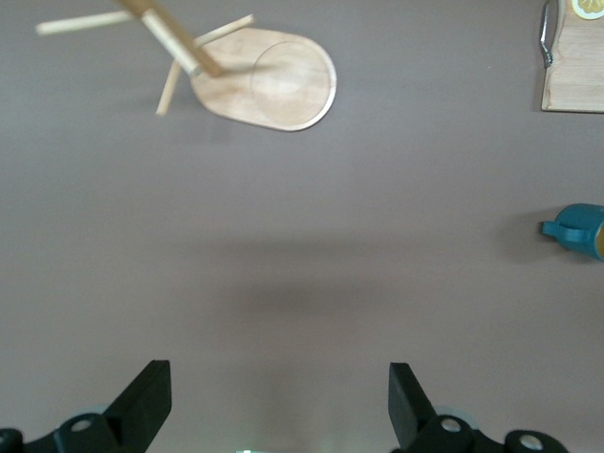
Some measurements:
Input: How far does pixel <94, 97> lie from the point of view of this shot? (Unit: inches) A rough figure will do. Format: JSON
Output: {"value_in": 23}
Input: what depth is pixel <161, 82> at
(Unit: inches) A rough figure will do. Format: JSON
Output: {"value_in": 22}
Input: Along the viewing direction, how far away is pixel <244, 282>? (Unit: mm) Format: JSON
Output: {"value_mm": 618}
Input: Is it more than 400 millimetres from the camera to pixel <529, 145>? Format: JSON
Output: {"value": true}
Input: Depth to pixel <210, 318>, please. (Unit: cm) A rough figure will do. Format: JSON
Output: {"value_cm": 63}
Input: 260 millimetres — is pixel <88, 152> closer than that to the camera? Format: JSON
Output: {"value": false}
